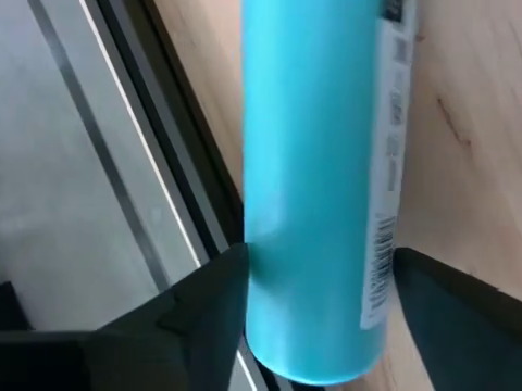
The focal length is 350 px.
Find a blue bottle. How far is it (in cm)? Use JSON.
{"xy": [325, 47], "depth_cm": 8.2}
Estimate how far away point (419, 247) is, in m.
0.126
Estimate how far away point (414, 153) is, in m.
0.120
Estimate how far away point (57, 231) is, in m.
1.656
